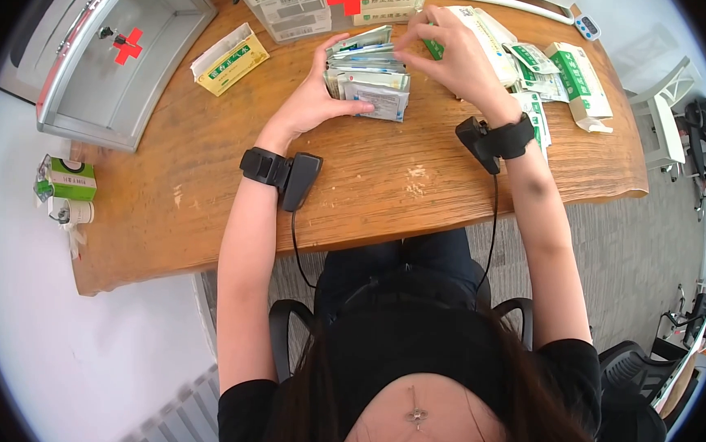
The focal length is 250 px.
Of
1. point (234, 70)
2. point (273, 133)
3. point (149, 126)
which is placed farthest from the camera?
point (149, 126)

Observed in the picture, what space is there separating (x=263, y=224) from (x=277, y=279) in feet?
2.880

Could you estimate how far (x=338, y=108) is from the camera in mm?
254

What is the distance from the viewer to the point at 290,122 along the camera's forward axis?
0.801 ft

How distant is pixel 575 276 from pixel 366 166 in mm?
296

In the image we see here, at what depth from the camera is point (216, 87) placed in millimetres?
303

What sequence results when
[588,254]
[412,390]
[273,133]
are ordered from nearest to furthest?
1. [412,390]
2. [273,133]
3. [588,254]

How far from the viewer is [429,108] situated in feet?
0.981

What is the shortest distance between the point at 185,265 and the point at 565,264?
541 millimetres

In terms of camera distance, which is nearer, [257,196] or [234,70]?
[257,196]

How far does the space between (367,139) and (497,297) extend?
41.34 inches

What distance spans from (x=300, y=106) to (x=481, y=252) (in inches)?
39.90

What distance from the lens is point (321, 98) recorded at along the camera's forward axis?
0.248 m

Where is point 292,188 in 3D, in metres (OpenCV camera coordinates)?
(-0.068, -0.037, 0.278)

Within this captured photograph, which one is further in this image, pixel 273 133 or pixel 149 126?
pixel 149 126

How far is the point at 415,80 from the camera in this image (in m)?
0.302

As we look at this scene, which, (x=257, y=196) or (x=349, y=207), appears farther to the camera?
(x=349, y=207)

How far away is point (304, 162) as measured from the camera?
269 mm

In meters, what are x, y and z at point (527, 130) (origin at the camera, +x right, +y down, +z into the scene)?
(0.175, -0.091, 0.194)

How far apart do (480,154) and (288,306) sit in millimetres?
448

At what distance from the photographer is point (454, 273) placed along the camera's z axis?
498 mm

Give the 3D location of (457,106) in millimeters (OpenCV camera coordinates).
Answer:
(142, -157, 296)

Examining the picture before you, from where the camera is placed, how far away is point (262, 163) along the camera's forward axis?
0.810 ft
